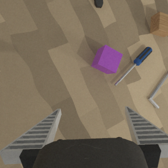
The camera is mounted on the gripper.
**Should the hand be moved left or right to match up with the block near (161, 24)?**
To center on the block near (161, 24), the arm must translate right.

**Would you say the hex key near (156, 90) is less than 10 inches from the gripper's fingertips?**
yes

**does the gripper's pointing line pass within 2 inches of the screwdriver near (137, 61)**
no

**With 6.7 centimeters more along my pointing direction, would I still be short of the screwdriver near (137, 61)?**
yes

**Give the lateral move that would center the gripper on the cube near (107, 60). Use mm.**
The lateral move that lines the hand up with the cube near (107, 60) is 21 millimeters to the right.

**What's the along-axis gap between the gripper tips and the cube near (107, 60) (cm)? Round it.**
Along where the gripper points, the separation between its tips and the cube near (107, 60) is 11 centimeters.

